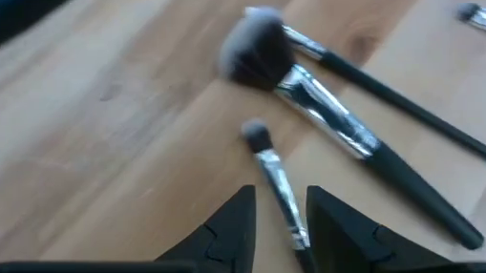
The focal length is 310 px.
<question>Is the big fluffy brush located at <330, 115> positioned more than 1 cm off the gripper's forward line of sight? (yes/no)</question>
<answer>yes</answer>
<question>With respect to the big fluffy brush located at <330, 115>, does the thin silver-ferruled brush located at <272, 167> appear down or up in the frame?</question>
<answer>down</answer>
